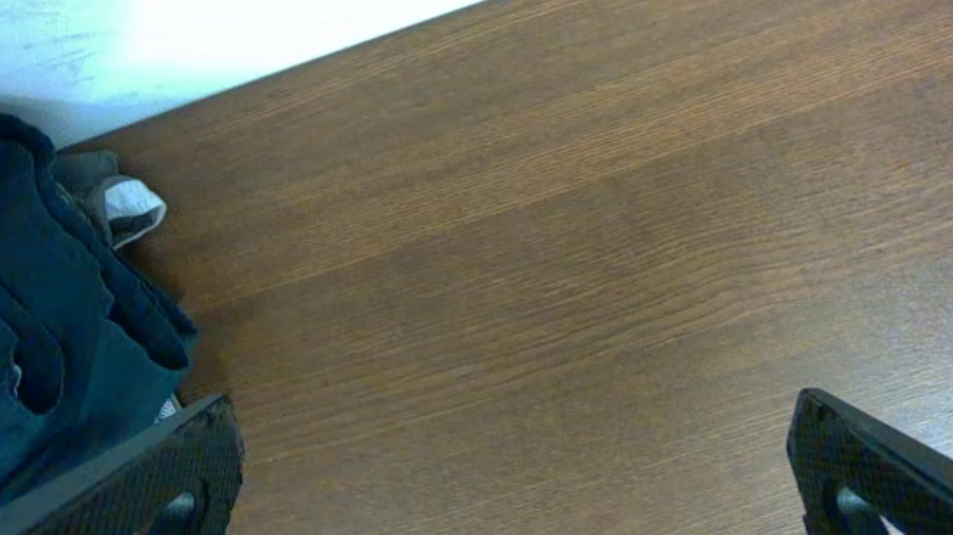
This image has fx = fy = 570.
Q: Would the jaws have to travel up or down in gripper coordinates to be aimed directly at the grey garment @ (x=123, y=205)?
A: Down
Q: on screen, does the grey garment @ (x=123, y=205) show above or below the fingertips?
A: Above
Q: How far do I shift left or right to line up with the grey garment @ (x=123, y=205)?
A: 25.3 cm to the left
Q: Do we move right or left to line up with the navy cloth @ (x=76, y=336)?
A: Left
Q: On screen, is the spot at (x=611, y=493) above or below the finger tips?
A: Below
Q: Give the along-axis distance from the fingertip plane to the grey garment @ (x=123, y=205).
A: About 25.6 cm
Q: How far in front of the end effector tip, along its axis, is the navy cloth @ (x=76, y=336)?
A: About 17.8 cm
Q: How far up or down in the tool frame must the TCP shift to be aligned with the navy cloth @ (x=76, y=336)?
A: 12.1 cm down
